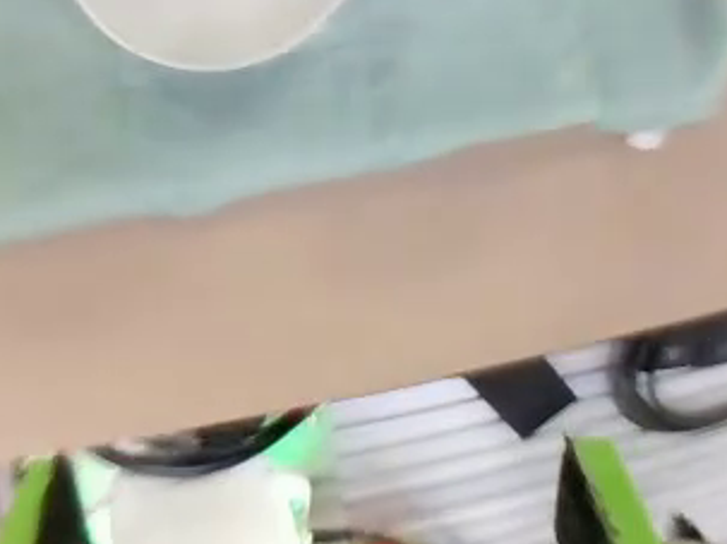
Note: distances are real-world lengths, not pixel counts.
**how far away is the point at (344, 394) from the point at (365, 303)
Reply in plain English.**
Roughly 6.1 cm in a straight line.

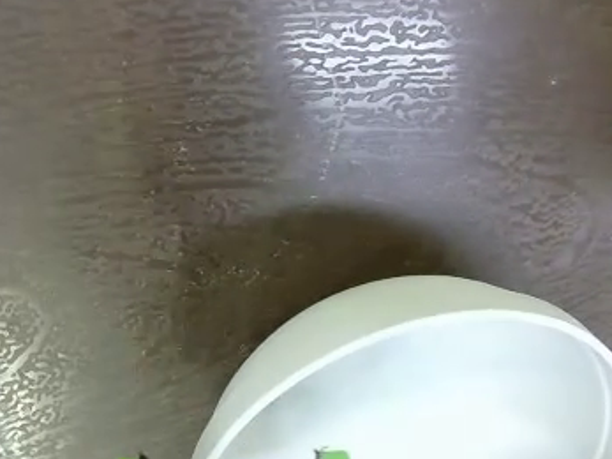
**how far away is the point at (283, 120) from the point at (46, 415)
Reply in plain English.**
Roughly 10.8 cm in a straight line.

